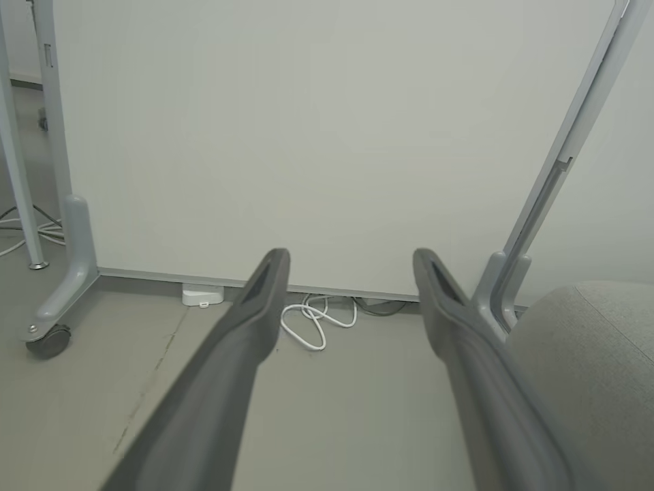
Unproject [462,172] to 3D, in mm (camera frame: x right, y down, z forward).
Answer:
(299, -160, 704)

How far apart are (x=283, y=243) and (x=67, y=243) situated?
44.3cm

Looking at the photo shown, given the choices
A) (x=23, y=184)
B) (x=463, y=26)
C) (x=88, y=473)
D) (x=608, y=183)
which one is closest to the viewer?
(x=88, y=473)

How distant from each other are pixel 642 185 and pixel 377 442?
0.862 metres

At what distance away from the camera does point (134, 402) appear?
60.7cm

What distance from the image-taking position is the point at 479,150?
67.9 cm

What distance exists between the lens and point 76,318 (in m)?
0.749

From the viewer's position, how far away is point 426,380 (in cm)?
73.7

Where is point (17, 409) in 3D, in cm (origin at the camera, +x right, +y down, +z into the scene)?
(-49.7, 26.4, 56.7)

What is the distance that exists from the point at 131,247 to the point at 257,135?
376 millimetres

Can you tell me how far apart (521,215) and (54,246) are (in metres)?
1.219

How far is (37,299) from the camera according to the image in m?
0.781

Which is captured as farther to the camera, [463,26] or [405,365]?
[405,365]

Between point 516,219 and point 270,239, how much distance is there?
59.4cm

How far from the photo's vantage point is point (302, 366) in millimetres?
727

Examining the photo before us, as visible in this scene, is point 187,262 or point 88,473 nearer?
point 88,473

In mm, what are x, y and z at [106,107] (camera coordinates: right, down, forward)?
(-392, -247, 618)

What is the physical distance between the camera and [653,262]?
84.7 centimetres

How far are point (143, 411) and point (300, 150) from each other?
0.539 meters

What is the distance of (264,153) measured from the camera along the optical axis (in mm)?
668

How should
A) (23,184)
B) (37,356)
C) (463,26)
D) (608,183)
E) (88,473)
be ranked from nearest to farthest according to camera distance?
(88,473), (463,26), (37,356), (608,183), (23,184)

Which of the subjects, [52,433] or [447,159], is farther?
[447,159]

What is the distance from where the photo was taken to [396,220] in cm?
75.6
